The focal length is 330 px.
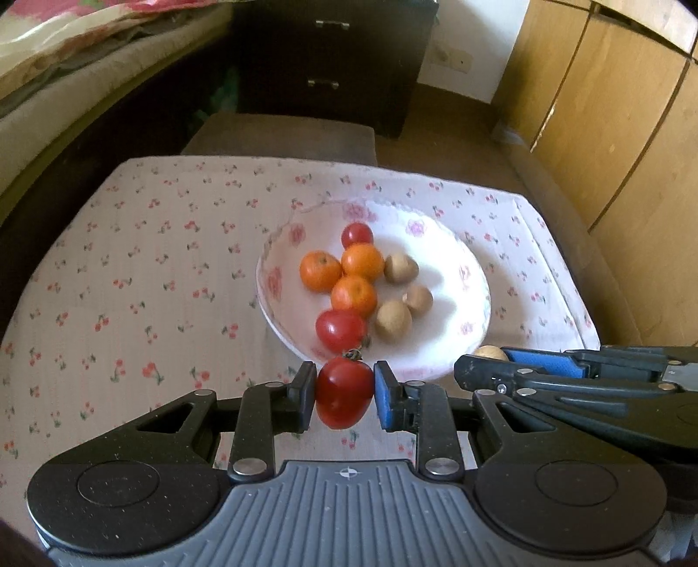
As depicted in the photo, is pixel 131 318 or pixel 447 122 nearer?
pixel 131 318

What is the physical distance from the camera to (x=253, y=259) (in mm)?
276

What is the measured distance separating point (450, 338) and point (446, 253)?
85 millimetres

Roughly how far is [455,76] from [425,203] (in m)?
1.157

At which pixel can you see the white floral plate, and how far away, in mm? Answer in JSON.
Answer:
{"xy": [475, 279], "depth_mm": 262}

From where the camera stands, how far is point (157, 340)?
0.213 metres

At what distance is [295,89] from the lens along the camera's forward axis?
2.746 feet

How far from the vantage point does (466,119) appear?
122.5cm

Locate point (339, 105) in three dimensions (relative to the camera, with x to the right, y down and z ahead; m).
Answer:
(-0.026, -0.585, 0.889)

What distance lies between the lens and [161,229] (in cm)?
27.9

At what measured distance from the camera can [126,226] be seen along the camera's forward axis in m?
0.273

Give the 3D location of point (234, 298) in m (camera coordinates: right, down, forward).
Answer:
(-0.090, 0.003, 0.248)

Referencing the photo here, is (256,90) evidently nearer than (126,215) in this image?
No

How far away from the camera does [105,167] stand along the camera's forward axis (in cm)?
32.8

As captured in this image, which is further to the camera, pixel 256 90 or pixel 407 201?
pixel 256 90

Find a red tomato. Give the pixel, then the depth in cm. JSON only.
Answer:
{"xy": [344, 392], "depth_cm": 14.2}

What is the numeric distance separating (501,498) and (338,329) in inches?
6.67

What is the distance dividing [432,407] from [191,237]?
27.1 centimetres

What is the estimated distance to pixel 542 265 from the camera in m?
0.330
